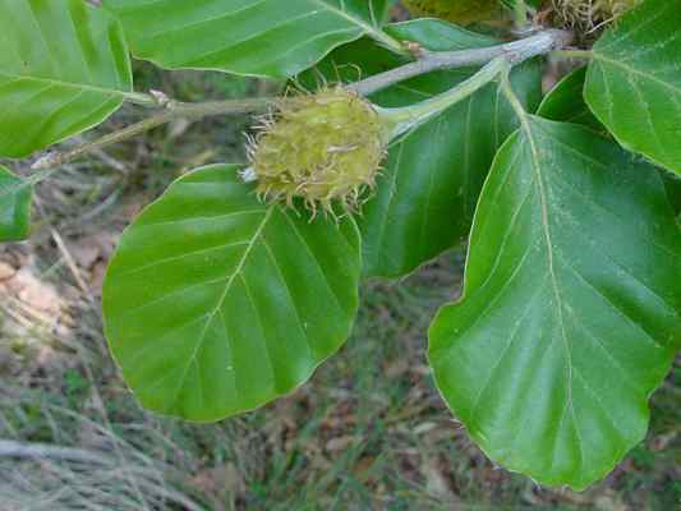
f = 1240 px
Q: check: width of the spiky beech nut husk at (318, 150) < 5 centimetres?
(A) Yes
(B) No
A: A
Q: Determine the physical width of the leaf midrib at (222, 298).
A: 0.1 centimetres
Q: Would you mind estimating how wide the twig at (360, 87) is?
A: 0.3 centimetres
